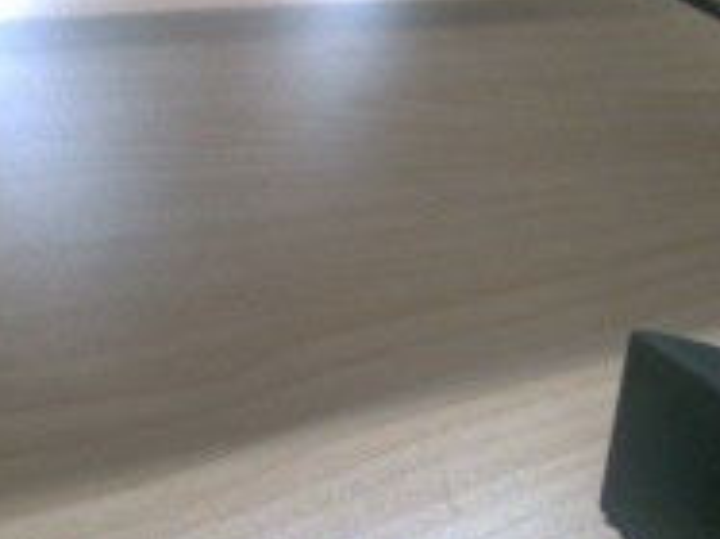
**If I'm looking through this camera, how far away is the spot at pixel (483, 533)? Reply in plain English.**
Somewhere near 5.6 inches.

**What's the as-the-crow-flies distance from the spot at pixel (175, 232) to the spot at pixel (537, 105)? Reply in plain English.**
Looks like 5.3 inches.

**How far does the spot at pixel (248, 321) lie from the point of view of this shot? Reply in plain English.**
Looks like 6.6 inches.

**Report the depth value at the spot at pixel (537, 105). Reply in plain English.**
Close to 10.7 inches.

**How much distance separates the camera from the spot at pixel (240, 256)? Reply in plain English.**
7.2 inches, roughly.

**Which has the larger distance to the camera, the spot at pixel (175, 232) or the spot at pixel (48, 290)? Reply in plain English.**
Farther: the spot at pixel (175, 232)

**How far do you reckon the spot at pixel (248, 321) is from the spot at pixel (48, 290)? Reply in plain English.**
Looks like 1.6 inches.

